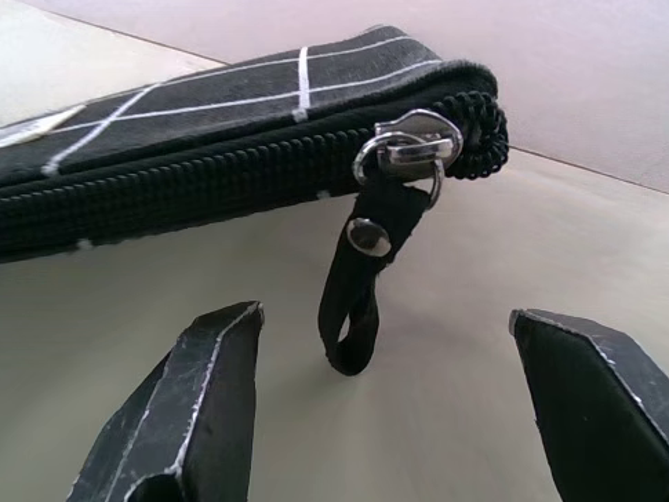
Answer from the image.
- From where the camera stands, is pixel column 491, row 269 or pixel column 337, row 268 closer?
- pixel column 337, row 268
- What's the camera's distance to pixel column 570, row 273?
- approx. 12.7cm
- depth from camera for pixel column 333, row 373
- approx. 12.2cm
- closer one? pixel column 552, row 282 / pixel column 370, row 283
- pixel column 370, row 283
